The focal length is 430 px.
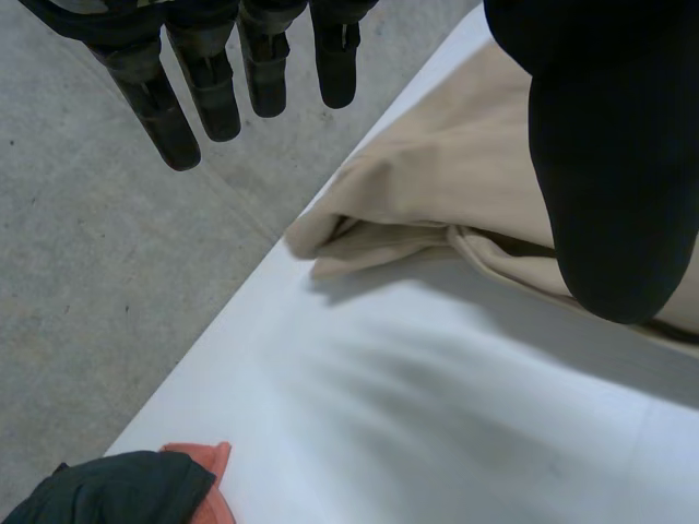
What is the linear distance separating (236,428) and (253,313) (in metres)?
0.178

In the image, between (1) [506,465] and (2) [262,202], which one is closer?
(1) [506,465]

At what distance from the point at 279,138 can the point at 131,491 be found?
1.708 ft

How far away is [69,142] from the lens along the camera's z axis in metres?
0.516

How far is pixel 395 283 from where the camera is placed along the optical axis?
36.0 cm

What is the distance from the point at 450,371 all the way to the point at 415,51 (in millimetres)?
731

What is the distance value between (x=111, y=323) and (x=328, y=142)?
1.388 feet

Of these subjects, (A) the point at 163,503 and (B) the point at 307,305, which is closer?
(A) the point at 163,503

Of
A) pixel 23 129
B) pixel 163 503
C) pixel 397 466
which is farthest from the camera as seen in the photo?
pixel 23 129

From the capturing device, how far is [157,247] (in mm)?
575

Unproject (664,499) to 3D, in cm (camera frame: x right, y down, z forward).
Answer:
(11.3, 8.4, 15.3)

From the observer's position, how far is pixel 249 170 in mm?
641

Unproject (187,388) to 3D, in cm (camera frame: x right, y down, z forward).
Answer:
(-19.4, 14.6, 50.8)

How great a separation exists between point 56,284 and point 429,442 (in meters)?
0.493

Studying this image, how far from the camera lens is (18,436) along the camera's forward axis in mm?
498

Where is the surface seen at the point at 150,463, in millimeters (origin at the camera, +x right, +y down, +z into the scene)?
(-144, 143, 306)

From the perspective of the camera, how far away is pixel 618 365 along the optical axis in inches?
7.69

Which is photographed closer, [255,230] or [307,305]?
[307,305]

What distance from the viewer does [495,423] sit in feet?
0.704

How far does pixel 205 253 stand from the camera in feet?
2.004

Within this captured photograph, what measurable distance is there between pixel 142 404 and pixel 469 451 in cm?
50.0

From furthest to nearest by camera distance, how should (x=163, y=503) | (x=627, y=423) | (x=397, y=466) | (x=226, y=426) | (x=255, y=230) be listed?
(x=255, y=230) > (x=226, y=426) > (x=163, y=503) > (x=397, y=466) > (x=627, y=423)

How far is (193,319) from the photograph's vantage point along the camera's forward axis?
1.982 feet
